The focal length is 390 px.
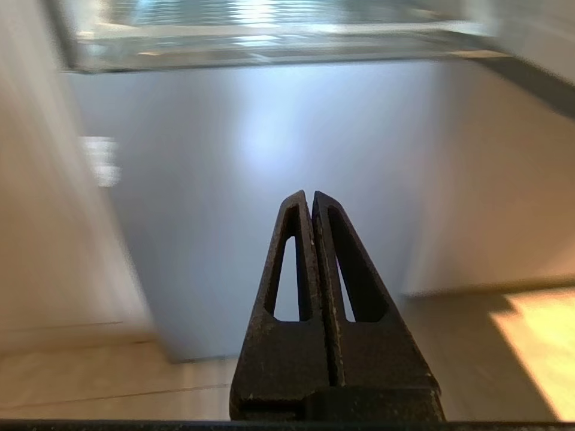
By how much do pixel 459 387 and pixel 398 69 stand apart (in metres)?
0.80

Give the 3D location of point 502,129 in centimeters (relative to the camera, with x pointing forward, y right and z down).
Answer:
(70.3, 38.3, -15.4)

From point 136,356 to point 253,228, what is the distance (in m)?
0.59

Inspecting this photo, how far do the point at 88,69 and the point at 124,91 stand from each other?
5.9 cm

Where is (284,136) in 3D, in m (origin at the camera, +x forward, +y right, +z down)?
(0.635, -0.004, -0.129)

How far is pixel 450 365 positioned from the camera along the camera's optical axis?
1.02 metres

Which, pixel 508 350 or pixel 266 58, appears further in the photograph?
pixel 508 350

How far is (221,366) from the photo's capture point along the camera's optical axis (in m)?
1.03

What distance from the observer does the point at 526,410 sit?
3.078ft

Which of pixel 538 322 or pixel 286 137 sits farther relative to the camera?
pixel 538 322

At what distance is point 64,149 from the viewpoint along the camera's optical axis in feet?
2.25

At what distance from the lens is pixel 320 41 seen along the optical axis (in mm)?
584

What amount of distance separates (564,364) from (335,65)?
99.6 cm

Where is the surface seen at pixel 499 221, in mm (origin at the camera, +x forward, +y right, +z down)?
(895, 481, 13)

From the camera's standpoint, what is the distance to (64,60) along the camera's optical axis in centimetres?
56.0

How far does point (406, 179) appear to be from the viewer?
72.9 cm

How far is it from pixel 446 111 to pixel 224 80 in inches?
14.44

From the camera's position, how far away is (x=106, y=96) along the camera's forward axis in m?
0.55

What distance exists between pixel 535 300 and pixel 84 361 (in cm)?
130.3

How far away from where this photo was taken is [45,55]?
58.8 centimetres

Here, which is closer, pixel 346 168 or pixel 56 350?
pixel 346 168
